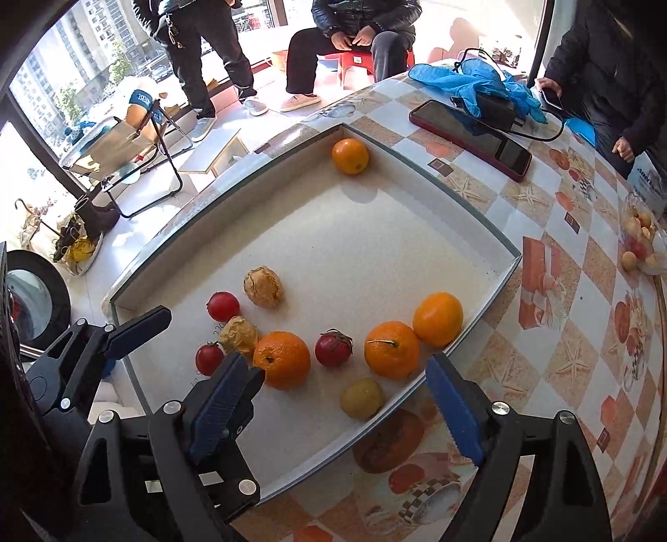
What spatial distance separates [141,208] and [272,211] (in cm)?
131.2

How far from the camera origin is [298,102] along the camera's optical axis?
3.781ft

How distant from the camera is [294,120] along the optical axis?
1.14 metres

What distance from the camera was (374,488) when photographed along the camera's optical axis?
0.447 feet

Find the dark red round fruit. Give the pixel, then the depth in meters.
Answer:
(332, 349), 0.156 meters

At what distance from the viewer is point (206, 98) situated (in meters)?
1.05

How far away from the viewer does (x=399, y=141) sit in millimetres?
254

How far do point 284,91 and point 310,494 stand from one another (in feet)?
5.90

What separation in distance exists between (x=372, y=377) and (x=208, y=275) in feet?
0.52

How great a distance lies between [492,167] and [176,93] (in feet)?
6.42

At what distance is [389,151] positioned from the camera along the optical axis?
0.20 meters

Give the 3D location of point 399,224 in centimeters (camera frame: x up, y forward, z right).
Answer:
(5.1, 20.9, 5.4)

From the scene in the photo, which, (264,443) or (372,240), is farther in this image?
(372,240)

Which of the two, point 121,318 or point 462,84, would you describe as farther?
point 462,84

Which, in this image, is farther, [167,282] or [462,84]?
[462,84]

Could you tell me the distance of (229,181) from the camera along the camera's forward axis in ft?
0.80

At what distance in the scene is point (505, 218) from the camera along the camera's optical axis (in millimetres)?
206

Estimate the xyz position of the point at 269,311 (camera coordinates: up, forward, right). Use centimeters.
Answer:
(-2.0, 18.9, -5.0)
